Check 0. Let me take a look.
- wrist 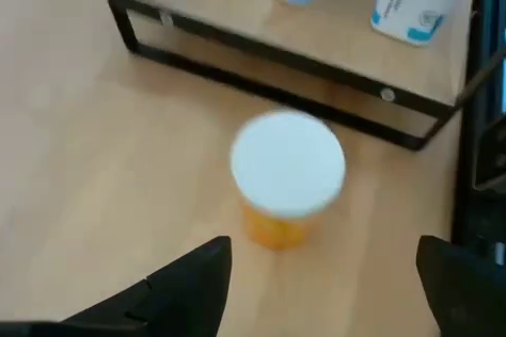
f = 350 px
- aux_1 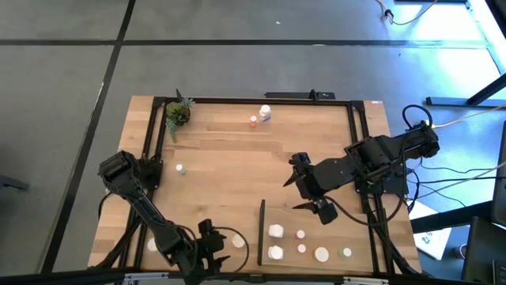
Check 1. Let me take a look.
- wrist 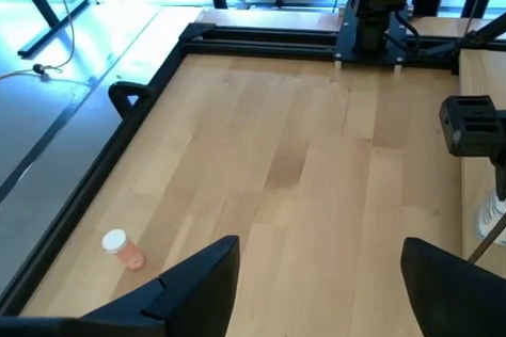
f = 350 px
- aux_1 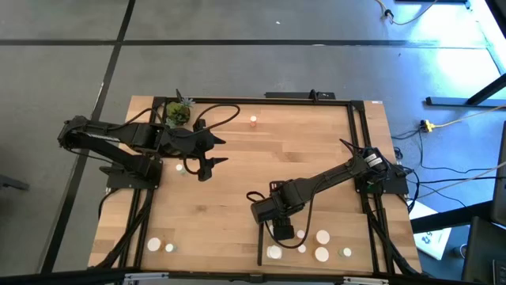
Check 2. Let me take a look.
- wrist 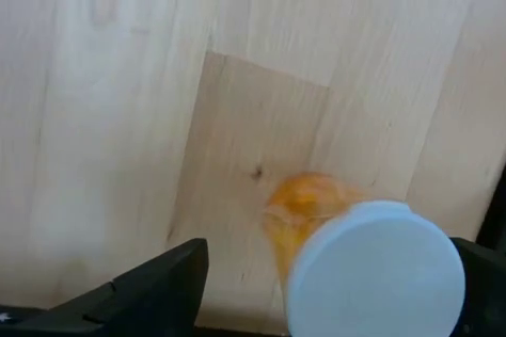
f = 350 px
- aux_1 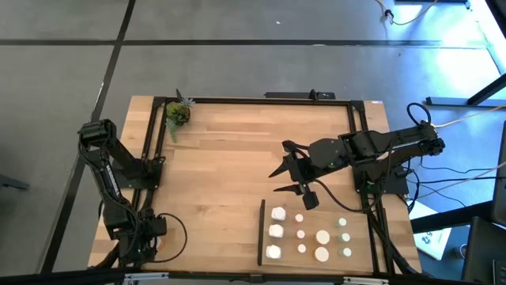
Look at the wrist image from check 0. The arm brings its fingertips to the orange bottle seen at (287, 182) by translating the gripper 0.5 inches left, 0.6 inches up and 1.1 inches forward.
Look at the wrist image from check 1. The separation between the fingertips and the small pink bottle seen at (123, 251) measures 13.6 inches.
